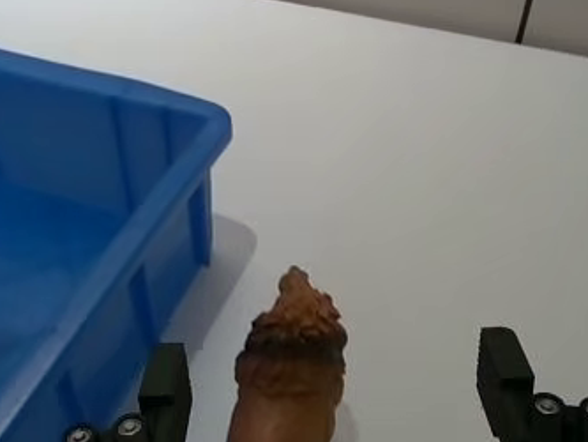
Pixel x=470, y=350 sits 0.283 m from the camera.
The z-distance from the camera to pixel x=318, y=218 is 0.337 m.
From the camera, pixel x=493, y=158 is more distant than pixel x=200, y=441 by 0.122 m.
Pixel x=399, y=184 is at a depth of 0.357 m.
